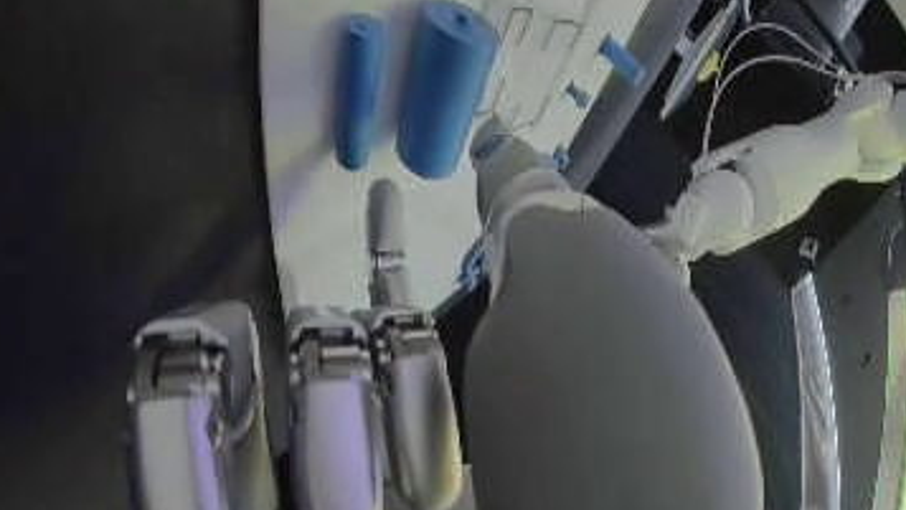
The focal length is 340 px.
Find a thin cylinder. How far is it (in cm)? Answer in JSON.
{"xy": [361, 87], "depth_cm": 10.8}
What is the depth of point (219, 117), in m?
0.091
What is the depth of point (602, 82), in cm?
35.1
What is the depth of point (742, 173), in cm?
35.5
